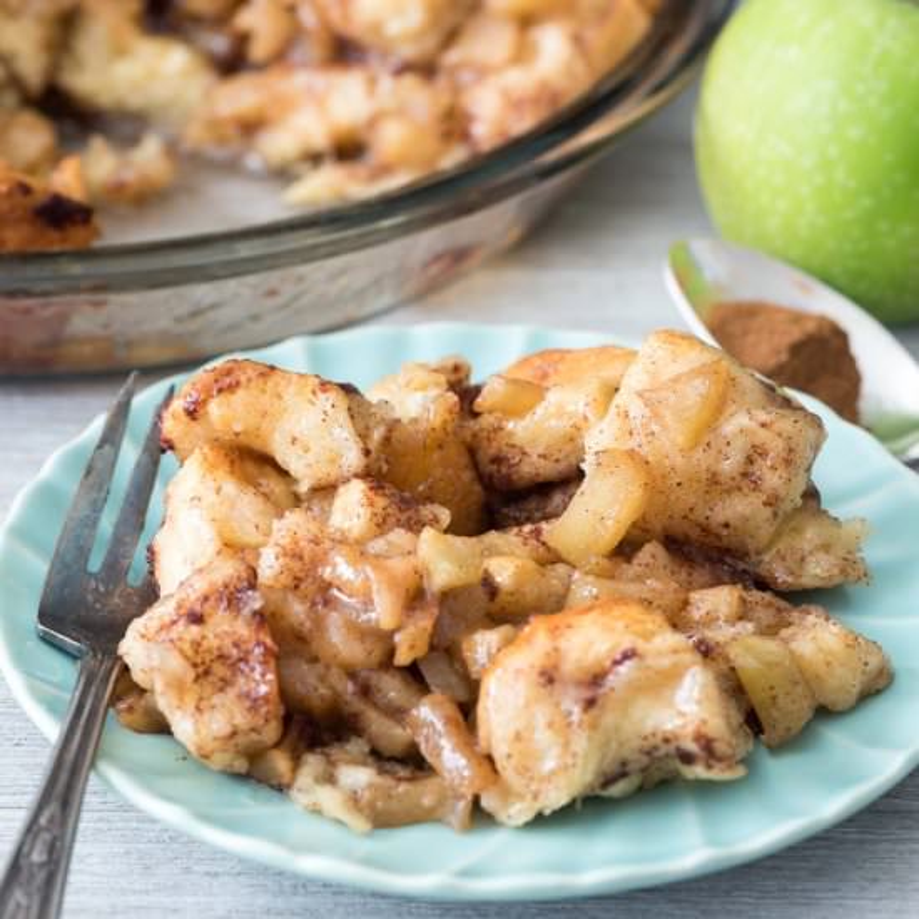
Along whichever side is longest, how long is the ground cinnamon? 3.8 centimeters
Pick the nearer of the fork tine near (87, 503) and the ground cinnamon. the fork tine
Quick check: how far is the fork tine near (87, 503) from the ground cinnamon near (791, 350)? 17.6 centimeters
